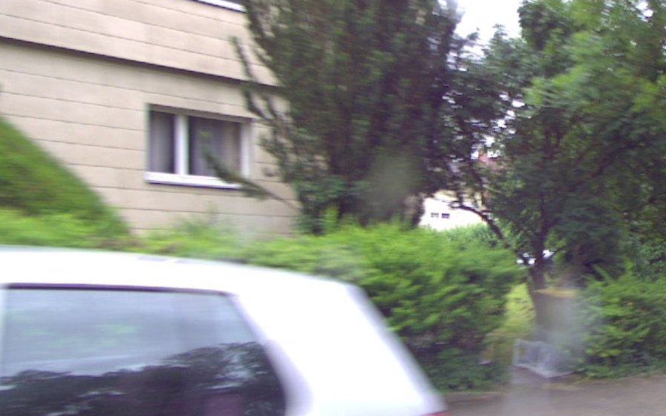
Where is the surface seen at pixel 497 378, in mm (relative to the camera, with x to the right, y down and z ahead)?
(1921, 1902, 8366)

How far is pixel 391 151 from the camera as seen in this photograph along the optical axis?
9.45 metres

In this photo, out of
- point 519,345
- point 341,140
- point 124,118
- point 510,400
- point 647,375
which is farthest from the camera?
point 124,118

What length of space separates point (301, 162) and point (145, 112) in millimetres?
3255

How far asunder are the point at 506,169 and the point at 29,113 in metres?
6.31

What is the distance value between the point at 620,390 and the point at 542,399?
1.36 meters

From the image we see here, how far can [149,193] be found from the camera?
1134 centimetres

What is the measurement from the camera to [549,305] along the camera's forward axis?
33.2 feet

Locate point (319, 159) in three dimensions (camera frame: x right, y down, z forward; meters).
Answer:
(-0.13, -0.57, 9.54)

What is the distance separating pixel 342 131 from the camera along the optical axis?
873 centimetres

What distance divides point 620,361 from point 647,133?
298cm

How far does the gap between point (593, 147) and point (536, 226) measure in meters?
1.51

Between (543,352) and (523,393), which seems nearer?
(523,393)

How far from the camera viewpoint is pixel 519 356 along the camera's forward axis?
10.1 m

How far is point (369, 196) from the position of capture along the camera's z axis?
9317 mm

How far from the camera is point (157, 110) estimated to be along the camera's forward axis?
11935 mm

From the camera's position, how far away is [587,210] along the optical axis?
31.8 ft

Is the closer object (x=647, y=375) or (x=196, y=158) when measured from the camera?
(x=647, y=375)

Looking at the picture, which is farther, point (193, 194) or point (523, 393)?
point (193, 194)

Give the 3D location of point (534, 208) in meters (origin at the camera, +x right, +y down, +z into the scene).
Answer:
(3.03, -0.02, 10.88)

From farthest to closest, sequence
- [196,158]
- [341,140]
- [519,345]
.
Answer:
[196,158], [519,345], [341,140]

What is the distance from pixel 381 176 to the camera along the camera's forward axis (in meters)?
8.60

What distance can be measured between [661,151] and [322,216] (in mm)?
4471
